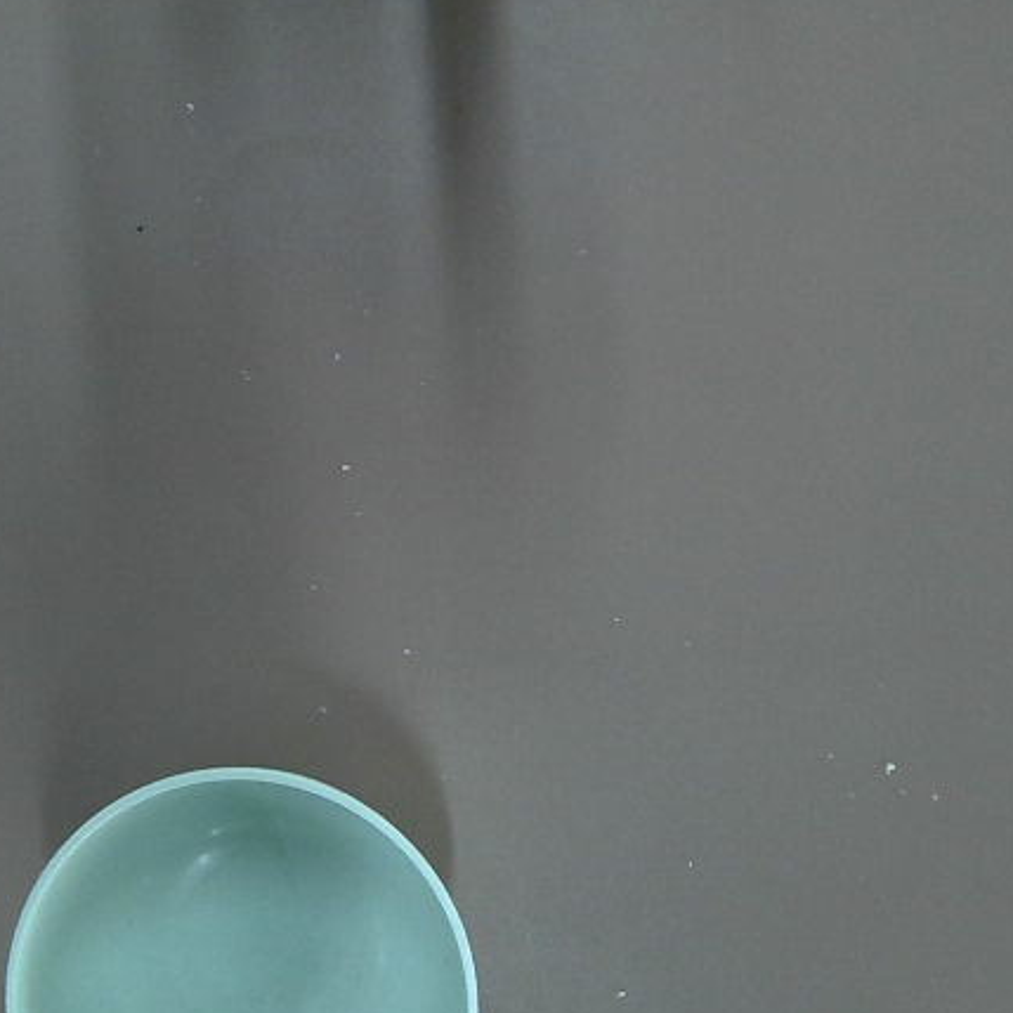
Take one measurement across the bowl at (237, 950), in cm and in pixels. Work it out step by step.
Actual size ≈ 13.0 cm
Edges: (12, 944), (466, 944)
Size in pixels = 466 - 12 = 454 px
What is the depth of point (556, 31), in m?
0.356
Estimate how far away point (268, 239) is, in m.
0.362
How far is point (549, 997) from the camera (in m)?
0.363
